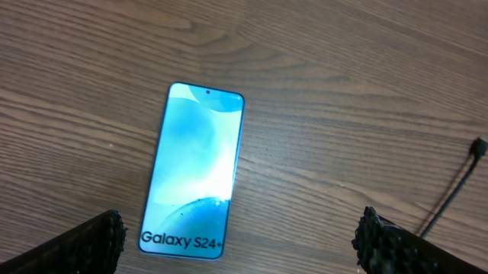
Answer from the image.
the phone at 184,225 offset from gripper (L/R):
left 5.3 centimetres
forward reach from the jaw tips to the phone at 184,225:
9.2 centimetres
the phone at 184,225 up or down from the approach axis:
down
